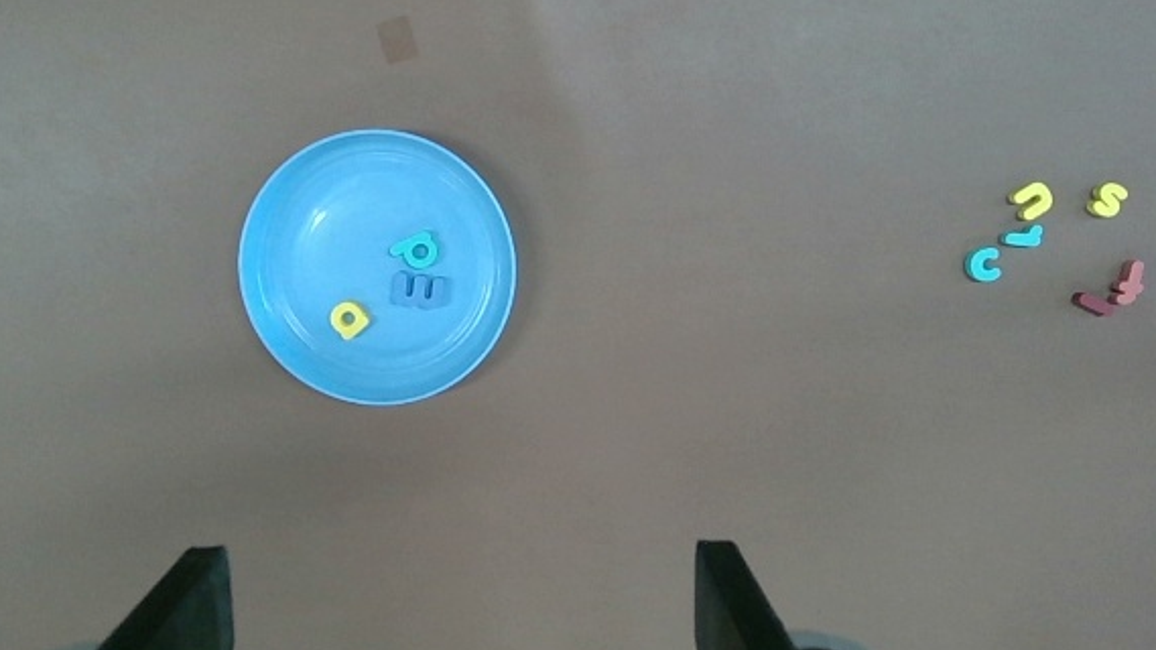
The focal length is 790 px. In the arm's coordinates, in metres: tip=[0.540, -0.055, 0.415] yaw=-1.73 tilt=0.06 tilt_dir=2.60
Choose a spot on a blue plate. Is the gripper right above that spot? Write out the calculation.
Blue plate: at (336, 216)
Going straight down, the gripper lands at: (514, 269)
Offset right in the picture: about -0.129 m
Offset up in the picture: about 0.039 m
Picture right, in the arm's axes = (cos(yaw), sin(yaw)) = (cos(-1.73), sin(-1.73)) = (-0.159, -0.987)
Picture up, in the arm's axes = (-sin(yaw), cos(yaw)) = (0.987, -0.159)
Move = offset right * picture right + offset up * picture up = -0.129 * (-0.159, -0.987) + 0.039 * (0.987, -0.159) = (0.059, 0.121) m
New position = tip + move = (0.540, -0.055) + (0.059, 0.121) = (0.599, 0.066) m
Length of the move = sqrt(0.059^2 + 0.121^2) = 0.135 m
Lined up (within 0.02 m)? 0.135 >= 0.02, so no
